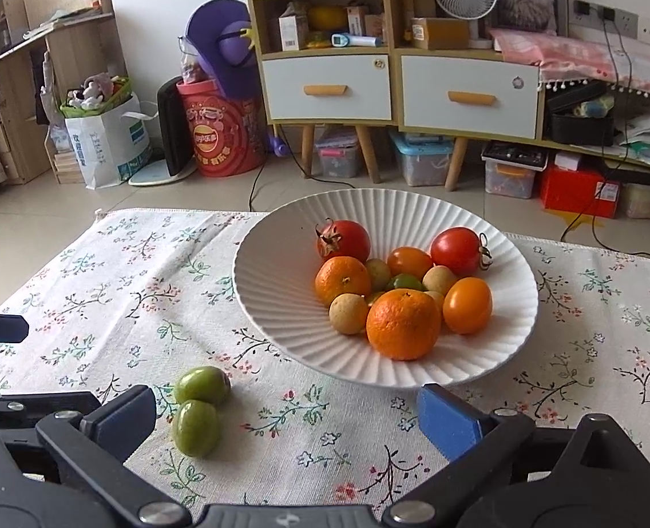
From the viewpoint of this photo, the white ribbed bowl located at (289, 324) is 253 mm away.
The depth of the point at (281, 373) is 262 mm.
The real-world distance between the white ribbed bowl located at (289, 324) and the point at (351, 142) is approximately 1042 mm.
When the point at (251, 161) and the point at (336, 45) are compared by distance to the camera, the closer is the point at (336, 45).
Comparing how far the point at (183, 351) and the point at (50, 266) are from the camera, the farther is the point at (50, 266).
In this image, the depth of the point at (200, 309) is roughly 329 mm.
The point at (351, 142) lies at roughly 1213 mm from the camera.
